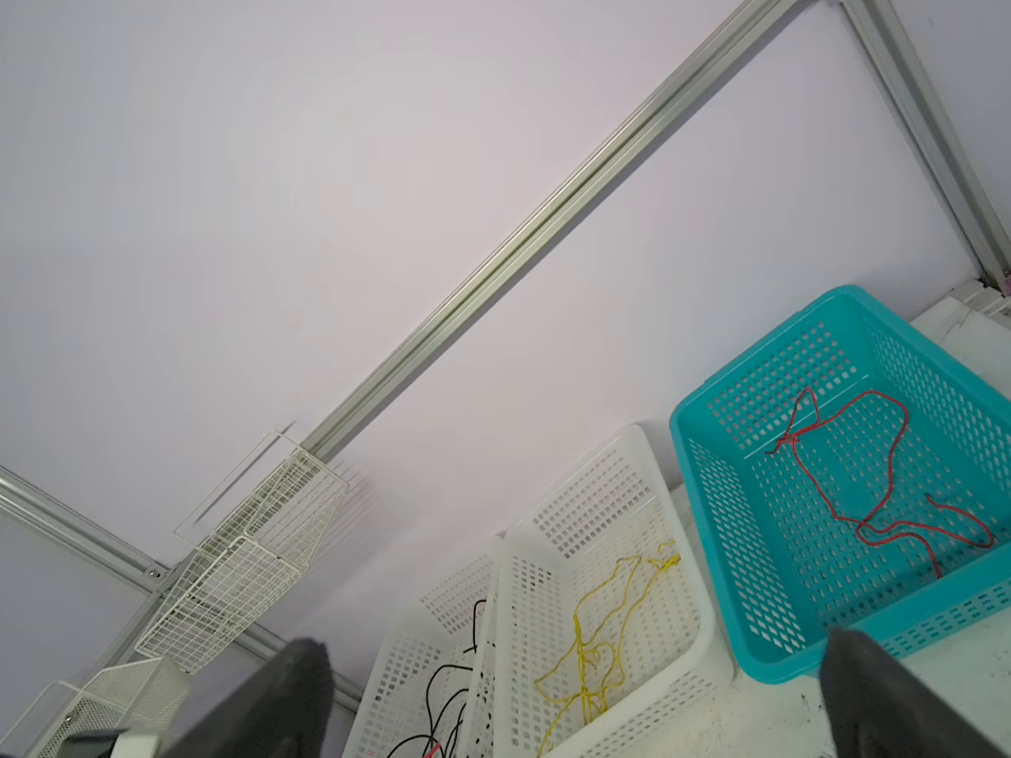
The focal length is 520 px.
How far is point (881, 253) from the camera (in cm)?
62.9
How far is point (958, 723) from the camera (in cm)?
6.9
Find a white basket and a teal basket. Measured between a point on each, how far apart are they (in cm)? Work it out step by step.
White basket: pixel (607, 516), depth ≈ 76.2 cm
Teal basket: pixel (799, 578), depth ≈ 52.2 cm
Offset across the image ≈ 17.5 cm
Depth offset = 76.2 − 52.2 = 24.0 cm
Distance = √(offset across the image² + depth offset²) = √(17.5² + 24.0²) = 29.7 cm
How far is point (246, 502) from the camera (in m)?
0.764
